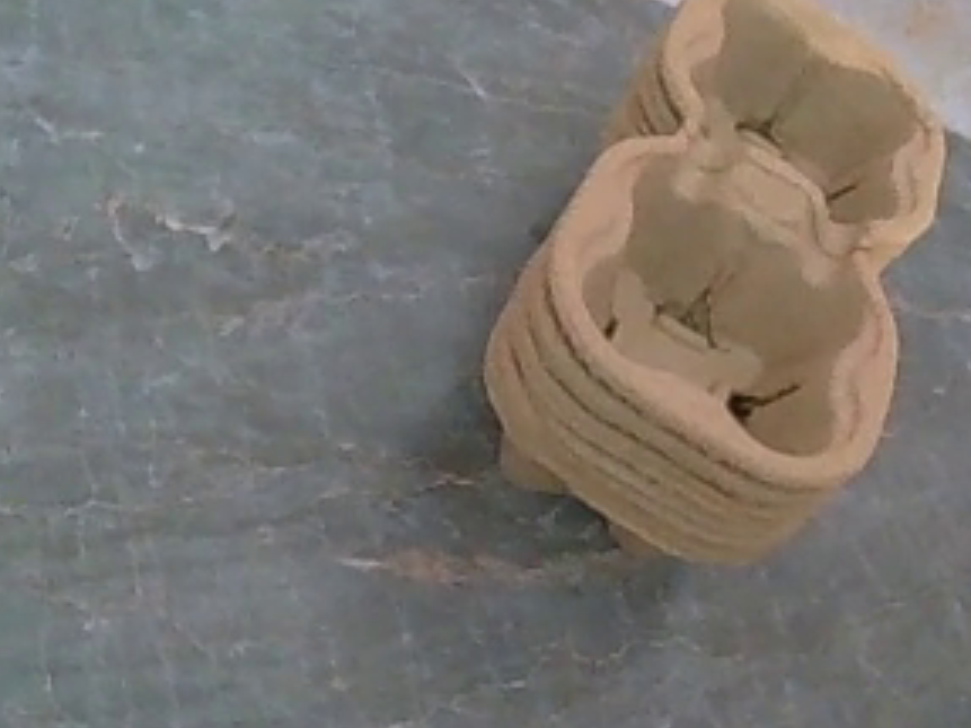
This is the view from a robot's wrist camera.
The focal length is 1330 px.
Operator: From the viewpoint of someone looking back toward the camera, is the brown cardboard carriers on their right or left?
Robot: left
Operator: Cropping away the half of the image with the brown cardboard carriers, which half would be kept, right or left?
Robot: left
